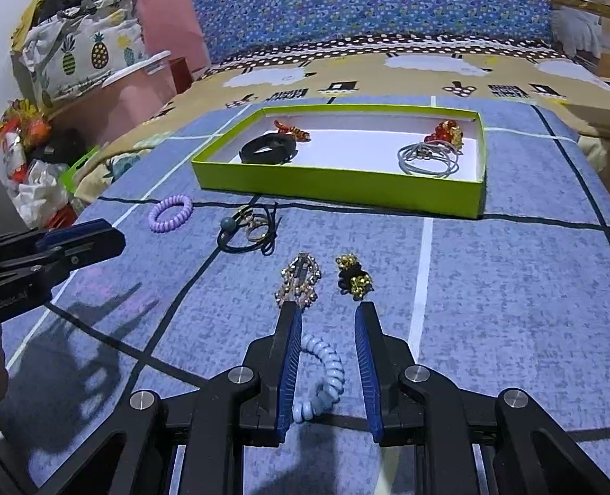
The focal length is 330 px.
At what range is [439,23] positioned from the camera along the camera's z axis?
1069mm

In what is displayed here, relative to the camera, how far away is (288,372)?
0.288 ft

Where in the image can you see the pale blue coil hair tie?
(328, 381)

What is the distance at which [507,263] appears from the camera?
186 millimetres

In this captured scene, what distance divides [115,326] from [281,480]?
6.48 inches

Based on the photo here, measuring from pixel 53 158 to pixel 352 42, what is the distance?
1.28 m

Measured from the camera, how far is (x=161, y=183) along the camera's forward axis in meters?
0.37

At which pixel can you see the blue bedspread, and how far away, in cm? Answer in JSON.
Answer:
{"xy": [513, 289], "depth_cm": 17.1}

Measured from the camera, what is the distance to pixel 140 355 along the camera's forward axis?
7.37 inches

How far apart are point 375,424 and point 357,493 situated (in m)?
0.08

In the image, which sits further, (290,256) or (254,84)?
(254,84)

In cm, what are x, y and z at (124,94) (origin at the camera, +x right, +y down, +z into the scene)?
(-65.6, -53.2, 94.1)

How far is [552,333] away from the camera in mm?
142

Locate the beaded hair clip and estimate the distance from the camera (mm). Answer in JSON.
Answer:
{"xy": [300, 281], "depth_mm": 214}

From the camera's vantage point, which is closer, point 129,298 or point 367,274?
point 367,274

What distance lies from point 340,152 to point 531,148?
0.706 feet

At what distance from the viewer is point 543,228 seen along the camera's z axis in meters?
0.20

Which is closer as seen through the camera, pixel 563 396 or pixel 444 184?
pixel 563 396

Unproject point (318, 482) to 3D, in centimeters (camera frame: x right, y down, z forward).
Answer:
(0.4, 10.6, 11.9)

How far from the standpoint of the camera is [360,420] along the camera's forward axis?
13.9 cm
